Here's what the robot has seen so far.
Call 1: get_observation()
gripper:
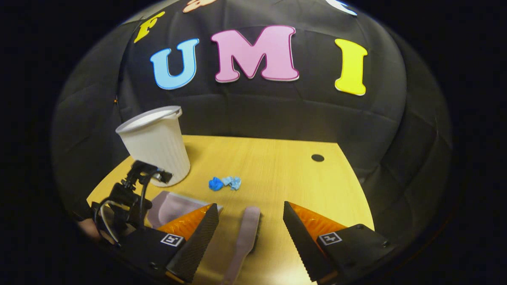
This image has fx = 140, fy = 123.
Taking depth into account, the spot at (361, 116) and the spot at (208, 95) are sixty-nine centimetres apart.
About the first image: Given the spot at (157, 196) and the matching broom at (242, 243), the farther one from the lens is the spot at (157, 196).
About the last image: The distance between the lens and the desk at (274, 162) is forty-six centimetres.
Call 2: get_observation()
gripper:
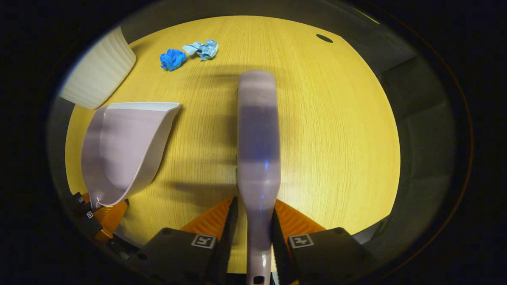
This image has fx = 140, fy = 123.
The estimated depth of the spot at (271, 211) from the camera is ten centimetres.
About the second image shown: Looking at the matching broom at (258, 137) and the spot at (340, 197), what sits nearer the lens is the matching broom at (258, 137).
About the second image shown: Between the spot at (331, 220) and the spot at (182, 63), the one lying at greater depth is the spot at (182, 63).
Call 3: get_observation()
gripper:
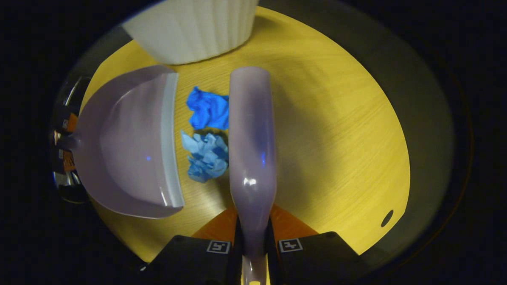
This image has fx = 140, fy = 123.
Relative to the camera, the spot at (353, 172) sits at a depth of fifteen centimetres.
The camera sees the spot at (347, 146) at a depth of sixteen centimetres.
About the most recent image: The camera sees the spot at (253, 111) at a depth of nine centimetres.
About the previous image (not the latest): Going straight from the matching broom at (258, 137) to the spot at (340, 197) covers fifteen centimetres.
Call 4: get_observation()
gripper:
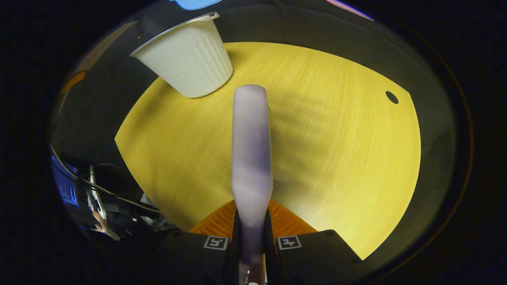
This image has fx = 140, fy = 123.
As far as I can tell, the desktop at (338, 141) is twenty centimetres from the camera.
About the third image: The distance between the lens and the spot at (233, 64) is sixteen centimetres.
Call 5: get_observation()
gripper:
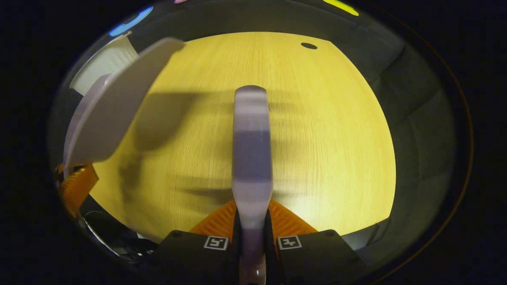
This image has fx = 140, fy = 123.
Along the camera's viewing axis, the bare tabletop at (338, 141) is eighteen centimetres out.
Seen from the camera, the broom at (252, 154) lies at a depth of eleven centimetres.
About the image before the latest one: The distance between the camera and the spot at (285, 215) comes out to ten centimetres.
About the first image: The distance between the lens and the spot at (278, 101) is fifty-one centimetres.
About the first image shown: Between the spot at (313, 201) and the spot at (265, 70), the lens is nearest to the spot at (313, 201).
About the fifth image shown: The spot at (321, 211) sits fifteen centimetres from the camera.
